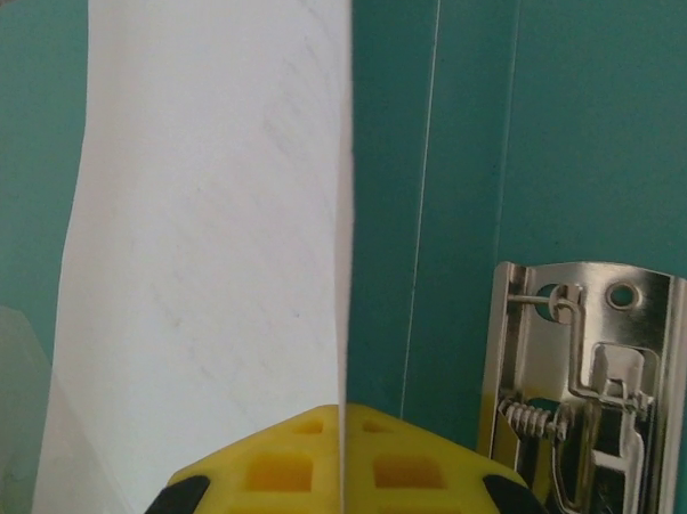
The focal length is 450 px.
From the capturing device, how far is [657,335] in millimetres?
83

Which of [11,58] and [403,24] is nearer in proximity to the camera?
[403,24]

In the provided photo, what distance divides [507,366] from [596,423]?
0.020 metres

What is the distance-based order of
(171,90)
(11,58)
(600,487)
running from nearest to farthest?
(600,487)
(171,90)
(11,58)

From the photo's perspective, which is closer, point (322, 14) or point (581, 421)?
point (581, 421)

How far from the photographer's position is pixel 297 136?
13.2 cm

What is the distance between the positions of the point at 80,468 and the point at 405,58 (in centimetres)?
20.1

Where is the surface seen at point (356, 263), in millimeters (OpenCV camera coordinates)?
(3, 2, 119)

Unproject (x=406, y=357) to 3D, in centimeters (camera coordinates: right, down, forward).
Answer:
(1.6, 2.5, 10.9)

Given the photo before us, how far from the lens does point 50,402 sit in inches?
7.78

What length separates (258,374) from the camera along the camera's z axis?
5.38 inches

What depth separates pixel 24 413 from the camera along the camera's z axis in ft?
0.694

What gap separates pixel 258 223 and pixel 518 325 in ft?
0.264

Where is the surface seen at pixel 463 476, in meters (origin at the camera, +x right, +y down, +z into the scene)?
(0.017, 0.031, 0.063)

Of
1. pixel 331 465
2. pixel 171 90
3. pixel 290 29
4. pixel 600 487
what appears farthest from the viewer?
pixel 171 90

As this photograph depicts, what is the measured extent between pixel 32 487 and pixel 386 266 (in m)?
0.210

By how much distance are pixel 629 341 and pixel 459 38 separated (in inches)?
3.03

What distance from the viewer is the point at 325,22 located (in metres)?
0.128

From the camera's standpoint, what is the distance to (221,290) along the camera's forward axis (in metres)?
0.147

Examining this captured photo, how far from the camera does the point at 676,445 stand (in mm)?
83

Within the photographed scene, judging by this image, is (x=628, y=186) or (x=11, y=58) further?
(x=11, y=58)

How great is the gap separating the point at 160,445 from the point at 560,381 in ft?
0.458

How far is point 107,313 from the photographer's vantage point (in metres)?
0.176
